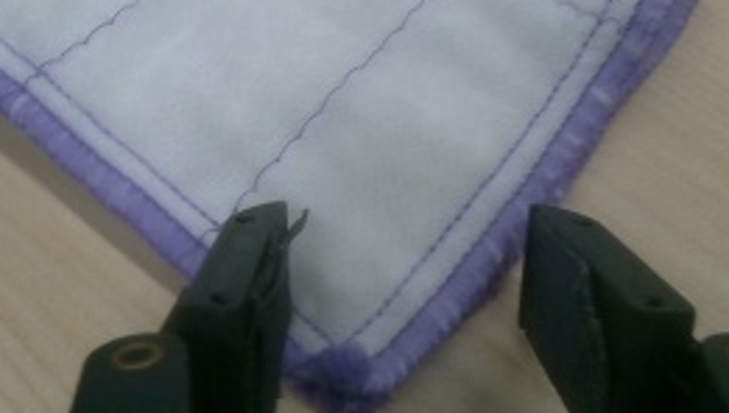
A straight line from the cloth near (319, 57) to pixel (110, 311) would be 6.9 centimetres long.
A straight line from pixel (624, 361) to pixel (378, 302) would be 5.3 centimetres long.
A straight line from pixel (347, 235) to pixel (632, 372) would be 5.7 centimetres long.
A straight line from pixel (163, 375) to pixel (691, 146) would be 11.6 centimetres long.
